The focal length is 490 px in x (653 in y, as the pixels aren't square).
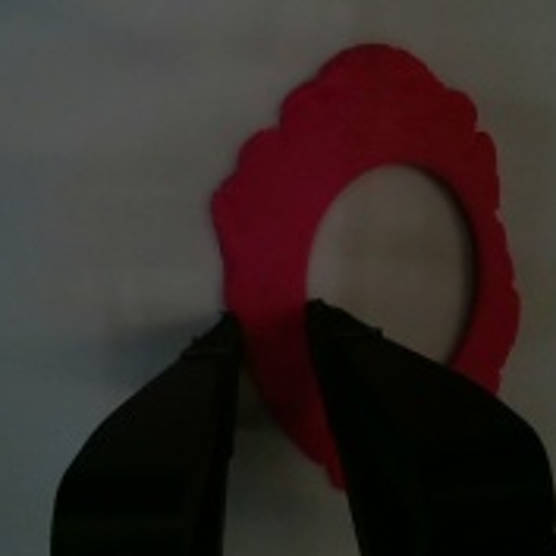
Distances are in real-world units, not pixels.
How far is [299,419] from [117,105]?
0.091 meters

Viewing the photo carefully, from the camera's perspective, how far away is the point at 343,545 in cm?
16.3

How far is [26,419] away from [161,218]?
0.212ft

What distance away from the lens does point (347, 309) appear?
0.152 meters

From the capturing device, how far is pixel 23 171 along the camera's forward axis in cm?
14.4

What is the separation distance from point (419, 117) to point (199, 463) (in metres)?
0.102

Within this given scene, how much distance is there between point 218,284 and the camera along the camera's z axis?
0.150 metres

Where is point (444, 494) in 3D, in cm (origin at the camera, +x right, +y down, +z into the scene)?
(2.4, 2.4, 7.3)

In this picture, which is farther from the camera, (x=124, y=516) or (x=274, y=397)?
(x=274, y=397)

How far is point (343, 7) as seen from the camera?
144mm

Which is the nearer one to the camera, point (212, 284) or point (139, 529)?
point (139, 529)

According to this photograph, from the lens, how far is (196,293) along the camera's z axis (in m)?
0.150

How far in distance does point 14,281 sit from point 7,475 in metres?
0.048

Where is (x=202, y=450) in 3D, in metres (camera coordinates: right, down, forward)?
(-0.013, 0.022, 0.085)

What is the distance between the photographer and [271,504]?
6.24 inches

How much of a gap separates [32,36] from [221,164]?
62mm

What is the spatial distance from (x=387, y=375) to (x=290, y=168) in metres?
0.063

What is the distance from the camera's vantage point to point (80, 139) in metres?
0.144

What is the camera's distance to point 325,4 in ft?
0.471

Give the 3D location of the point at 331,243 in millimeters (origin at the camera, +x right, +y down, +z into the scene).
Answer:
(16, -8, 149)

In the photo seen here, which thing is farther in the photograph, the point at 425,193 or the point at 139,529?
the point at 425,193
